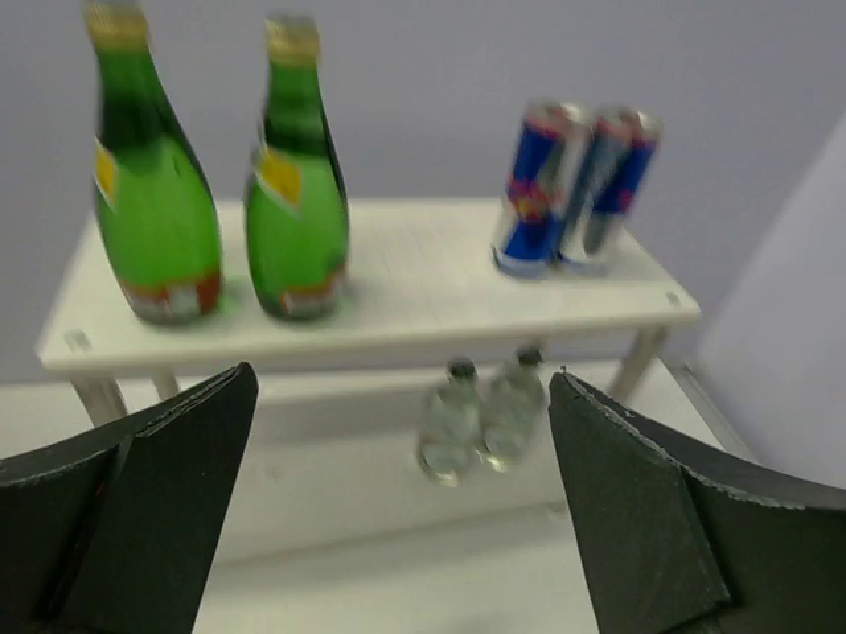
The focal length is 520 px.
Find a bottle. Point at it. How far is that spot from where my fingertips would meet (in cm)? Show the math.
Where the fingertips would meet: at (400, 381), depth ≈ 14.9 cm
Bottle: at (156, 217), depth ≈ 29.9 cm
Forward = object depth - fingertip depth = 29.9 - 14.9 = 15.0 cm
Right of the fingertips ≈ -14.8 cm
Down from the fingertips ≈ -7.8 cm
Distance = sqrt(forward^2 + right^2 + down^2) = sqrt(15.0^2 + (-14.8)^2 + (-7.8)^2) = 22.5 cm
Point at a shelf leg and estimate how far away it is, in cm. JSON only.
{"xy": [101, 396], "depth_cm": 35.2}
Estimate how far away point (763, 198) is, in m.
0.738
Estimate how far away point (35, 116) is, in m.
0.506
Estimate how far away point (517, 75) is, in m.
0.562
